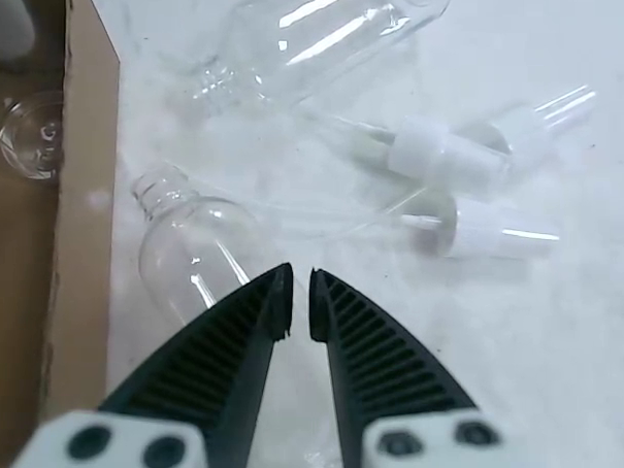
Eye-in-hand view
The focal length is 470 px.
1. Is the box wall at column 79, row 191 in excess of 20 cm from the lens? Write 1 for yes and 0 for no.
0
2. Is the bare bottle at column 189, row 252 in excess of 10 cm from the lens? Write 1 for yes and 0 for no.
1
3. Is point column 380, row 338 in excess of 4 cm from the lens? Write 1 for yes and 0 for no.
1
4. Is point column 462, row 118 in excess of 30 cm from the lens? Write 1 for yes and 0 for no.
0
